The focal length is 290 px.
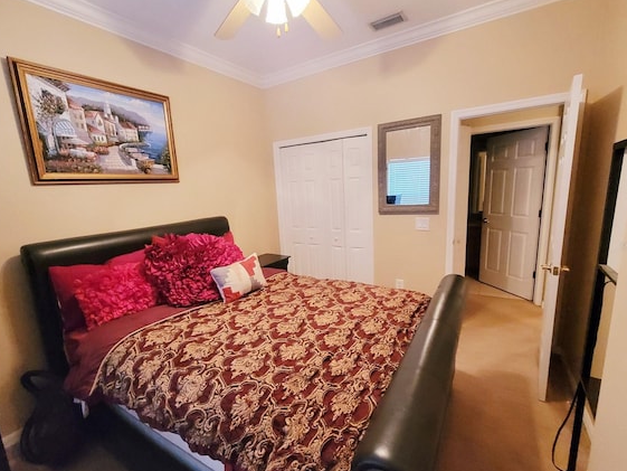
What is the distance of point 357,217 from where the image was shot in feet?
10.6

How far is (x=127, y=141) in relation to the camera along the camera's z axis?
89.4 inches

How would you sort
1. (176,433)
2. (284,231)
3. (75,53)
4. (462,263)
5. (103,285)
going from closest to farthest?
(176,433), (103,285), (75,53), (462,263), (284,231)

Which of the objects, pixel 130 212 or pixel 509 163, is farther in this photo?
pixel 509 163

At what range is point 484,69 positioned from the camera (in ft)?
8.17

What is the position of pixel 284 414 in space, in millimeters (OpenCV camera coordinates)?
(-100, 606, 945)

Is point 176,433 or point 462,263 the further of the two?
point 462,263

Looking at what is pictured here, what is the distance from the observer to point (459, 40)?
2.54 meters

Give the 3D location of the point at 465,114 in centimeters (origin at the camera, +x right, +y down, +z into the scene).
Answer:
(132, -105, 259)

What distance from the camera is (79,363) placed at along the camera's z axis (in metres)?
1.50

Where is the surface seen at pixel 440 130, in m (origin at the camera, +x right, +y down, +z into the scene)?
(1.16, -0.95, 2.71)

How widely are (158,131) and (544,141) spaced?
160 inches

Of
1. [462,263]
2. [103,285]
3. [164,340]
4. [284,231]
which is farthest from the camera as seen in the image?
[284,231]

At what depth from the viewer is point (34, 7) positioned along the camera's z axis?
1.81 m

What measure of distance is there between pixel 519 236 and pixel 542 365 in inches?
87.7

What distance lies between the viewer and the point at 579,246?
2226 millimetres

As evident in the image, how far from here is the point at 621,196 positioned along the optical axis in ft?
4.52

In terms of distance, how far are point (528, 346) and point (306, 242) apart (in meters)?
2.45

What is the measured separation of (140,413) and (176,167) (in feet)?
6.66

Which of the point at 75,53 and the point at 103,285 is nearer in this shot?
the point at 103,285

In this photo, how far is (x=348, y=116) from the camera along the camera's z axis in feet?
10.3

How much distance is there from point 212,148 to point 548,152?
12.0 feet

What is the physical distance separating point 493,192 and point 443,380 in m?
3.83
